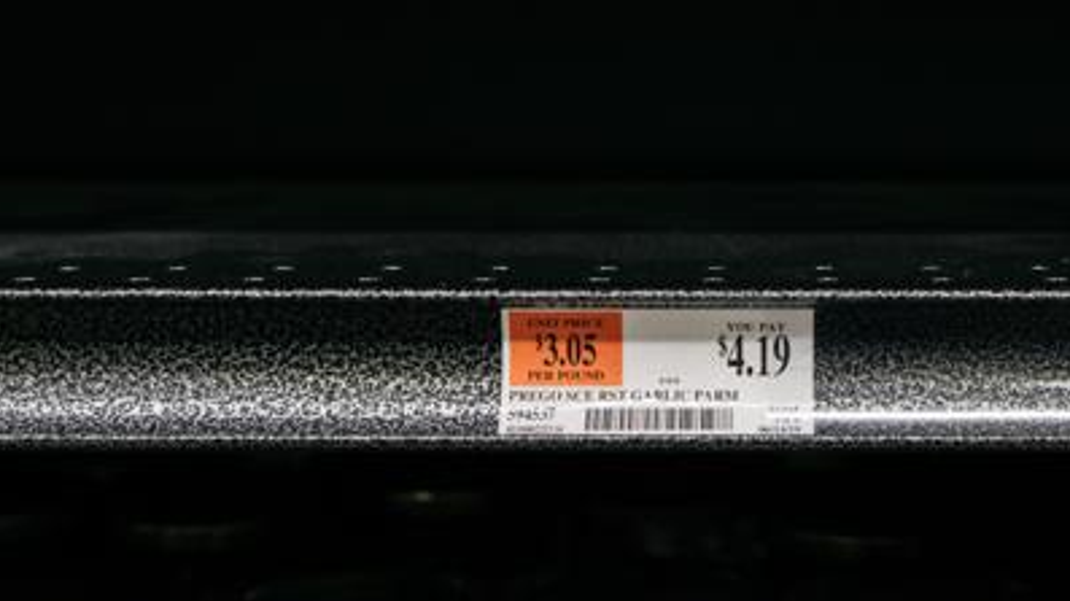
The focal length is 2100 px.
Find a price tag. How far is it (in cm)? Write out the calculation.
Position in the image: (658, 373)
Endpoints: (502, 373), (815, 370)
Size in pixels = √((815 - 502)² + (373 - 370)²) = 313 px
Physical size ≈ 7.3 cm
Depth = focal length × physical size / size in pixels = 2100 × 7.3 / 313 = 49.0 cm
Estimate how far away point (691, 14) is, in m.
0.78
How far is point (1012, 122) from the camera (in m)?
0.78
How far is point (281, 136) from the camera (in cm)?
77.4
